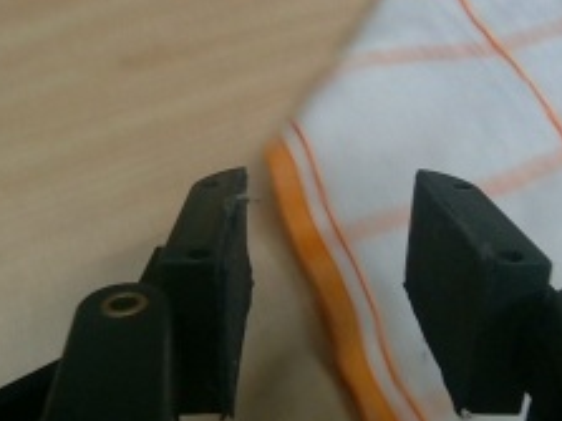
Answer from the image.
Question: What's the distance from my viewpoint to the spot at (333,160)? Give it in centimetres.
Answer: 15.6

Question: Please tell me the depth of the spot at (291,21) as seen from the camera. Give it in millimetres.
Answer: 184

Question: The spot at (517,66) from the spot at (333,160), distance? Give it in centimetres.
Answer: 7.5

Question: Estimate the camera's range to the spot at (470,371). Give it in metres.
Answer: 0.078

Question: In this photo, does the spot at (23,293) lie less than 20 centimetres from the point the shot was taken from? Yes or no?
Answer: Yes

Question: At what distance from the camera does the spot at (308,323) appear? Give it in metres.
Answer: 0.132

